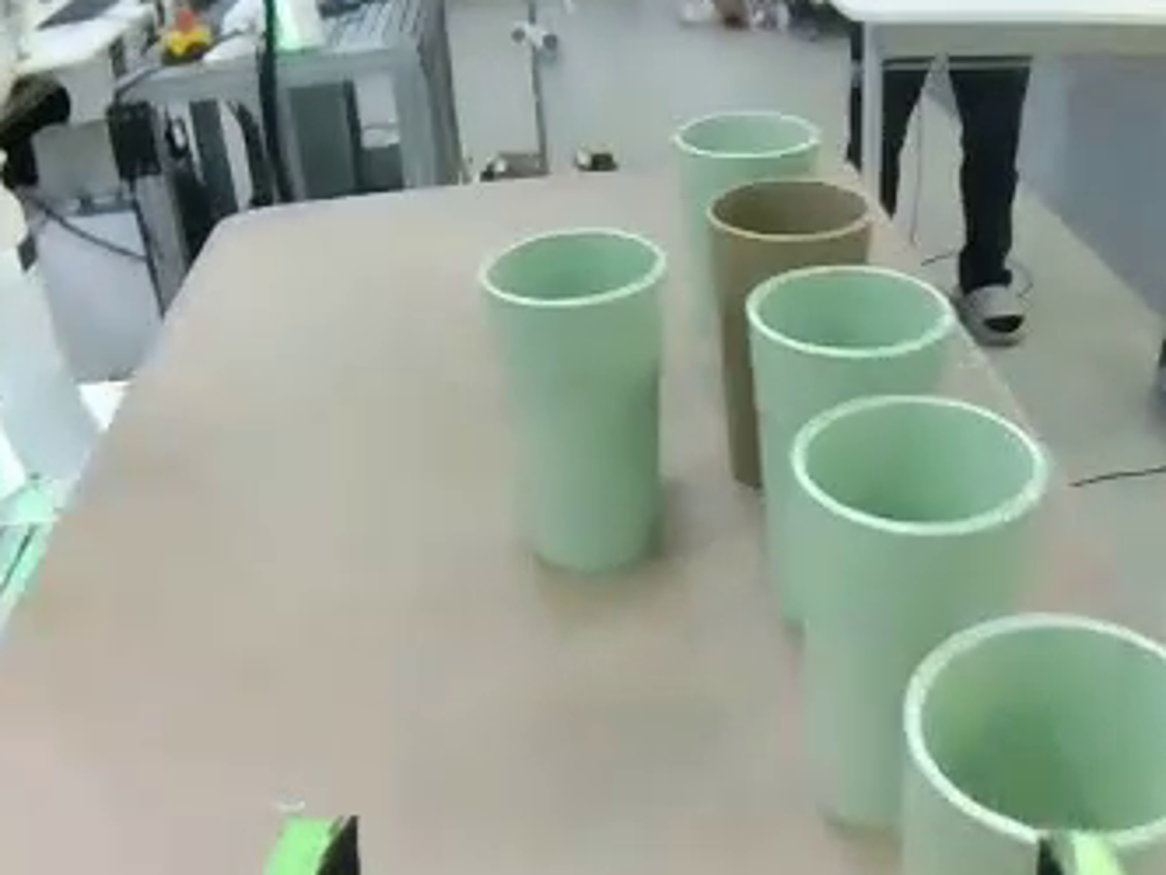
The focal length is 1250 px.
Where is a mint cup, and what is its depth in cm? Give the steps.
Location: (579, 526)
Edge pixels: (572, 232), (572, 568)
Apparent span = 568 - 232 = 336 px
Physical span ≈ 17.3 cm
Distance from the camera = focal length * physical span / apparent span = 1250 * 17.3 / 336 = 64.4 cm
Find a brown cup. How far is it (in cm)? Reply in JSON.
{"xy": [810, 215], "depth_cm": 66.5}
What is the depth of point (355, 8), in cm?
282.3
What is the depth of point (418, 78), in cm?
253.2
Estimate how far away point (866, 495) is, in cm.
47.3
